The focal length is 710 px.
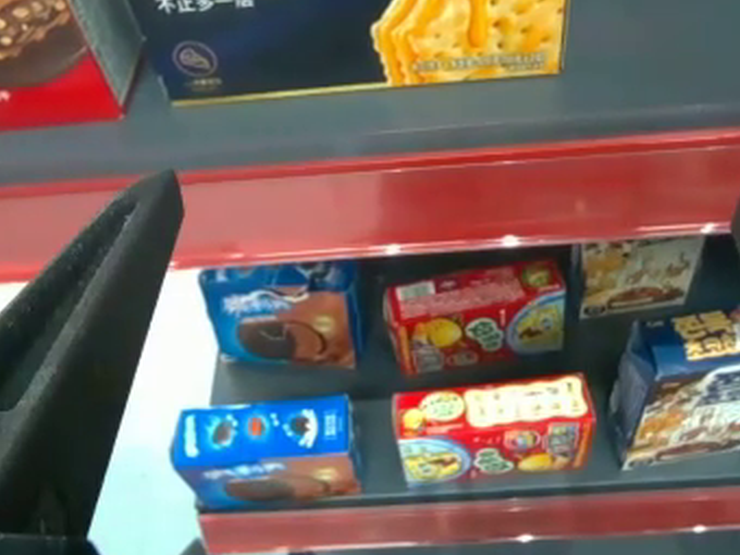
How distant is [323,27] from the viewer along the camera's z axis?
0.248 metres

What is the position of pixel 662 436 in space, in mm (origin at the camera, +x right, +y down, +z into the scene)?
(209, 113, 507)

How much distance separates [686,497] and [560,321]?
160 millimetres

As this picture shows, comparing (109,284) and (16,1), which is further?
(16,1)

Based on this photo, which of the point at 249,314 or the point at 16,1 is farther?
the point at 249,314

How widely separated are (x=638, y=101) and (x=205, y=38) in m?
0.158

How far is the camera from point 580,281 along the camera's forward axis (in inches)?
22.87

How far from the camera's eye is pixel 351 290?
1.772ft

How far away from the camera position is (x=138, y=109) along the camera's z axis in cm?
28.2

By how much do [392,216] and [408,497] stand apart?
35.0 centimetres

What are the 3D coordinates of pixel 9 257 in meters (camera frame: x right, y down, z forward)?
(-0.142, -0.008, 0.290)

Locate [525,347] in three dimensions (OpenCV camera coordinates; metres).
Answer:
(0.131, 0.057, 0.598)

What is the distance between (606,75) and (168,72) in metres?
0.164

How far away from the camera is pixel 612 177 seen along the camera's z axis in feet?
0.828

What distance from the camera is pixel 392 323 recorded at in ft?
1.880

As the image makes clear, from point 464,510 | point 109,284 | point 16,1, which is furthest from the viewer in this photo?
point 464,510

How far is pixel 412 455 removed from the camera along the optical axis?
0.535 metres

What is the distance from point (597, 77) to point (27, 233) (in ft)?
0.746

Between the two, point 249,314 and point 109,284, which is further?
point 249,314

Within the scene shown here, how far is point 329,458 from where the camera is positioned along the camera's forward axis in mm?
525

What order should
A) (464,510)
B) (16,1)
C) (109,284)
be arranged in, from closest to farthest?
1. (109,284)
2. (16,1)
3. (464,510)

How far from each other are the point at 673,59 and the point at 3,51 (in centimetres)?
24.9

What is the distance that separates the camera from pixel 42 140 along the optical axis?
0.923 feet
